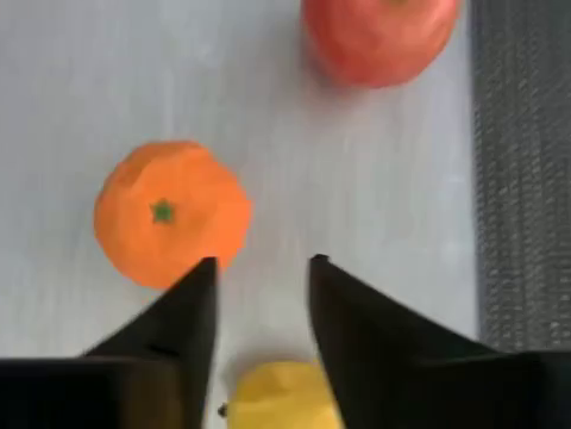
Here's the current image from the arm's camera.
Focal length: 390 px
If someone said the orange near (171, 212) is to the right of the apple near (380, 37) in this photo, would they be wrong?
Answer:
yes
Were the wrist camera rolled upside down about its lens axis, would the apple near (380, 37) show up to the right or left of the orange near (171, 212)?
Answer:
left
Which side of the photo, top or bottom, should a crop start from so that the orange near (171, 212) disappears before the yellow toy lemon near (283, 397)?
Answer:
top
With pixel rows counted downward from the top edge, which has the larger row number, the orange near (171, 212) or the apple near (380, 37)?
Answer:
the orange
